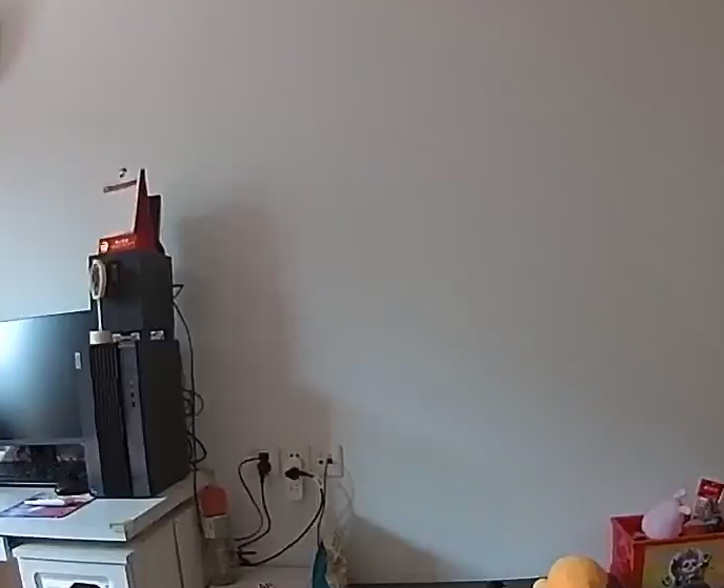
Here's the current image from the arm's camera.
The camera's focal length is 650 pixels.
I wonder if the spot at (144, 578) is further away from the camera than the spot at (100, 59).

No.

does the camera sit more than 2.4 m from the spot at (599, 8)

No.

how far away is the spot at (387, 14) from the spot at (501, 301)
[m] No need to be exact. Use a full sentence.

The spot at (501, 301) and the spot at (387, 14) are 0.9 m apart.

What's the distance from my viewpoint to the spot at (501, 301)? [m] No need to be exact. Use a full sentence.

The spot at (501, 301) lies at roughly 1.7 m from the camera.

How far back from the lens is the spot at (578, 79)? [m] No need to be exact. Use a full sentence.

The depth of the spot at (578, 79) is 1.7 m.

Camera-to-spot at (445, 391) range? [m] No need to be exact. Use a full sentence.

The spot at (445, 391) appears at a camera distance of 1.7 m.

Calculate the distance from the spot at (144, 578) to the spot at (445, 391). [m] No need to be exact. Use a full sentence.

The estimated distance from the spot at (445, 391) to the spot at (144, 578) is 0.9 m.

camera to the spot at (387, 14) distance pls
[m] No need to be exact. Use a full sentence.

Along the camera's viewing axis, the spot at (387, 14) is 1.8 m out.

